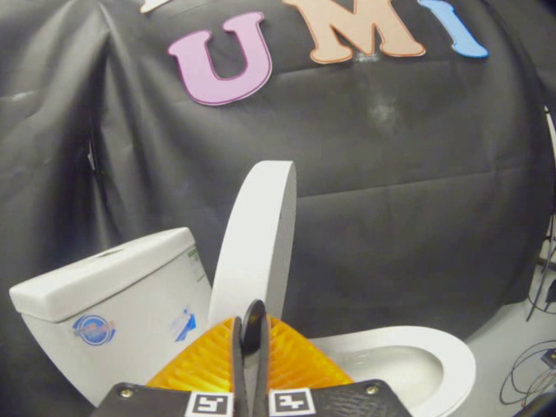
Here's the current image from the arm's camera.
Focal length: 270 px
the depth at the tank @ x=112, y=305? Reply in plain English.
It's about 23.1 centimetres away.
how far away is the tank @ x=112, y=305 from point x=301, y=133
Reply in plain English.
They're about 59.8 centimetres apart.
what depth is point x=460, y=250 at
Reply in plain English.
Its depth is about 60.8 centimetres.
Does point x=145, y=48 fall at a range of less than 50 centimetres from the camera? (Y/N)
N
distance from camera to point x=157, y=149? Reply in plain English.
Approximately 73.1 centimetres.
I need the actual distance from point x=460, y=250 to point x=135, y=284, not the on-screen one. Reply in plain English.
Somewhere around 74.8 centimetres.
